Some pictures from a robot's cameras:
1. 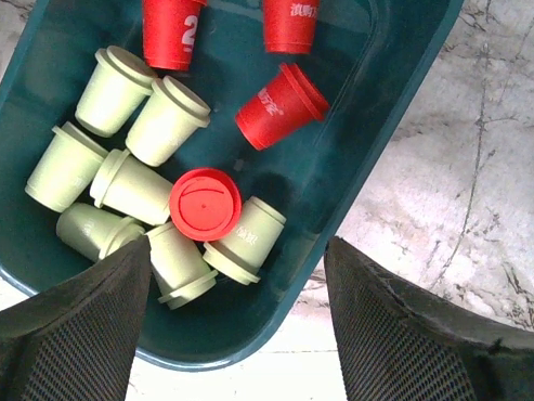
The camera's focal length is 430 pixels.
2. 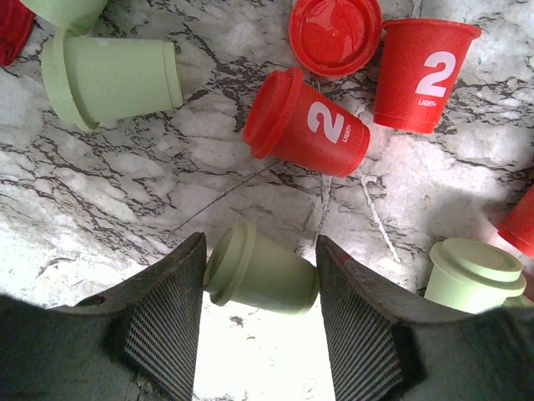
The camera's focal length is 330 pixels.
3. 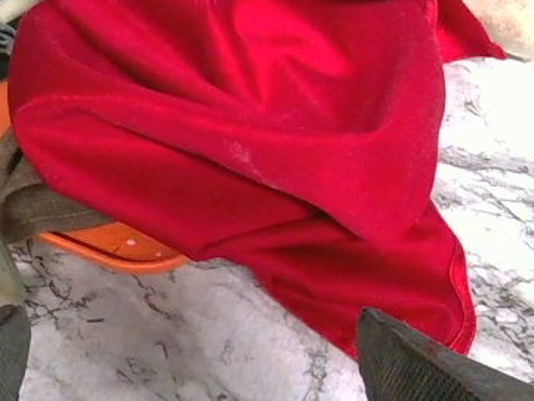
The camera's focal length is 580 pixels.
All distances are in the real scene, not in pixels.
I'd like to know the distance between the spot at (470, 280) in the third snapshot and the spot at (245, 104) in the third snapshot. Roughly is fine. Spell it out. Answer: Thirteen centimetres.
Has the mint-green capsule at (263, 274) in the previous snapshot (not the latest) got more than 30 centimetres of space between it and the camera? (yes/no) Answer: No.
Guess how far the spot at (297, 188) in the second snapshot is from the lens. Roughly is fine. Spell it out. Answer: Fifteen centimetres.
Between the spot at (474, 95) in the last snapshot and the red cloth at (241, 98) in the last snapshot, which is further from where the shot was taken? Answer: The spot at (474, 95) in the last snapshot.
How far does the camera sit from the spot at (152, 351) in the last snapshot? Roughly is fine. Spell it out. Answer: Twenty-three centimetres.
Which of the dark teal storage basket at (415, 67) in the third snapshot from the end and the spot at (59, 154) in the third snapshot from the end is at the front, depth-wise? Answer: The dark teal storage basket at (415, 67) in the third snapshot from the end.
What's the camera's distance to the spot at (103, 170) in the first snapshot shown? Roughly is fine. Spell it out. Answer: Twenty-two centimetres.
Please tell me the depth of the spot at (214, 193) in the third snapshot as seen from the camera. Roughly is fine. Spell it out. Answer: Twenty-three centimetres.
